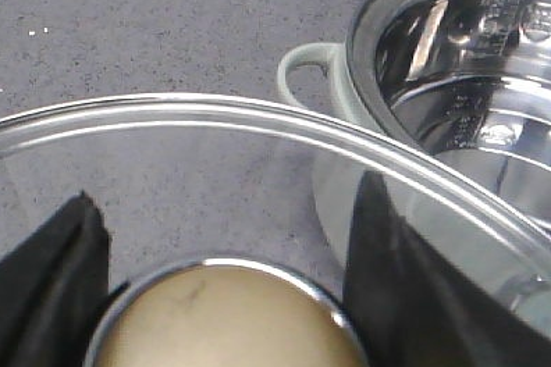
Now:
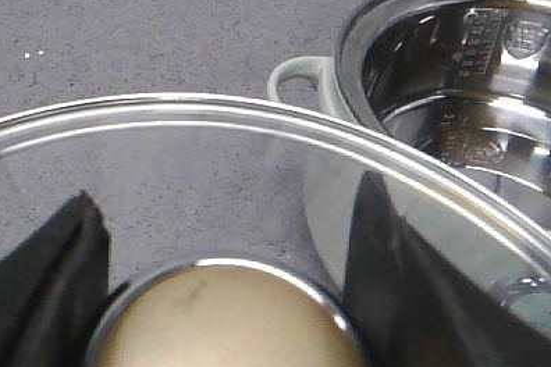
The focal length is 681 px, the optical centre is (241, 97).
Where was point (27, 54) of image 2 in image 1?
[31, 32]
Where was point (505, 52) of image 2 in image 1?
[523, 34]
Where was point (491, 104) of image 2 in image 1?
[507, 87]
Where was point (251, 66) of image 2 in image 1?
[259, 43]
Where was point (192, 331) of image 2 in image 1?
moved
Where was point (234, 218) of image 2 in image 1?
[242, 204]
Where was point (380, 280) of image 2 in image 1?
on the gripper
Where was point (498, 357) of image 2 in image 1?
on the gripper
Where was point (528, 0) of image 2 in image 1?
out of view
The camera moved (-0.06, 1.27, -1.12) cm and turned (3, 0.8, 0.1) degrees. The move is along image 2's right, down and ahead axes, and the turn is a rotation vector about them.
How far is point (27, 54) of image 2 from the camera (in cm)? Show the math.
Same point in image 1: (31, 32)
Lens distortion: small
With the camera's turn undone = (31, 32) rotated by (-3, -0.8, -0.1) degrees = (21, 68)
Shift in y = 68 - 54 = 14 px
Pixels from centre = 68 - 97 = -29 px
Depth = (focal length · move down - pixels from centre · move ahead) / shift = (681 · 1.27 - (-29) · (-1.12)) / 14 = (864.87 - 32.48) / 14 = 832.39 / 14 = 59.5 cm
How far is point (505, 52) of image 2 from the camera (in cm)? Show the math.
Same point in image 1: (523, 34)
Lens distortion: small
With the camera's turn undone = (523, 34) rotated by (-3, -0.8, -0.1) degrees = (511, 70)
Shift in y = 70 - 52 = 18 px
Pixels from centre = 70 - 97 = -27 px
Depth = (focal length · move down - pixels from centre · move ahead) / shift = (681 · 1.27 - (-27) · (-1.12)) / 18 = (864.87 - 30.24) / 18 = 834.63 / 18 = 46.4 cm
